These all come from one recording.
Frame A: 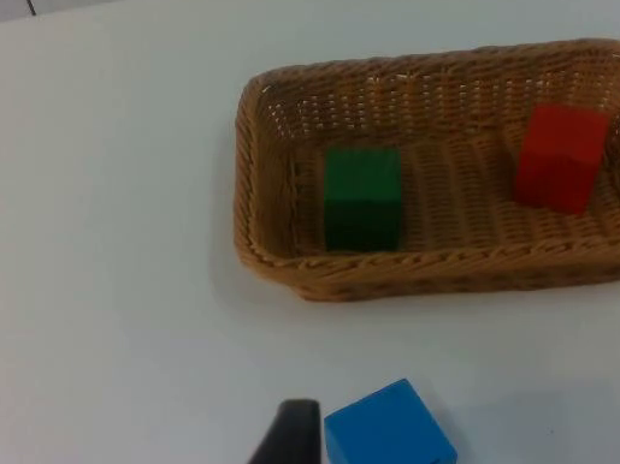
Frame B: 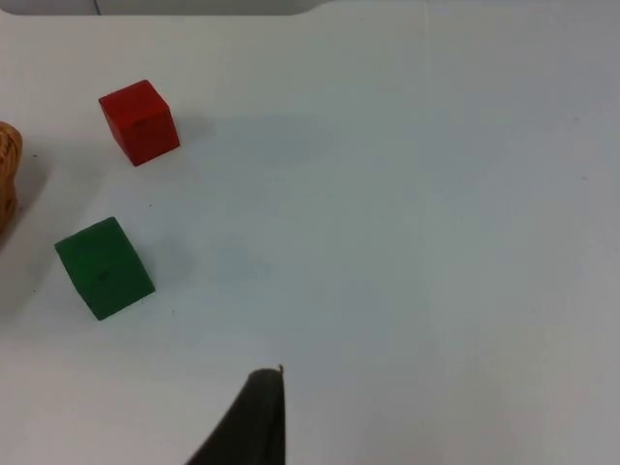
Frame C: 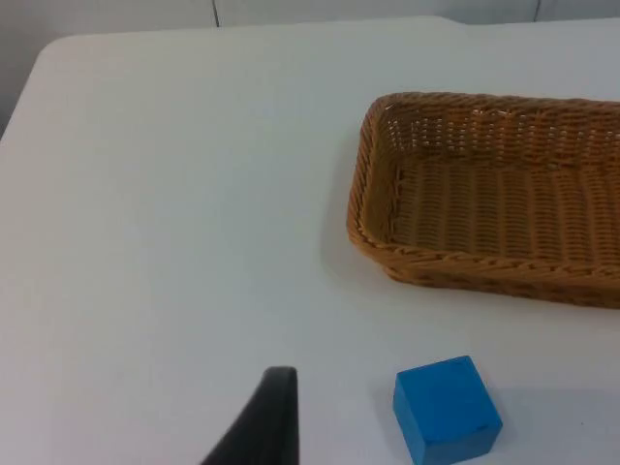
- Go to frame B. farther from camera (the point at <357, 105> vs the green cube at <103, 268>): the point at <357, 105>
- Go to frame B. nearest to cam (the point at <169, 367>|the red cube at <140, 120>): the point at <169, 367>
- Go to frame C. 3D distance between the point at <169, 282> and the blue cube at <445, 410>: 0.248 meters
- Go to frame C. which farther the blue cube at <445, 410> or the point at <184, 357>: the point at <184, 357>
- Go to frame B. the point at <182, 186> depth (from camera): 0.543 meters
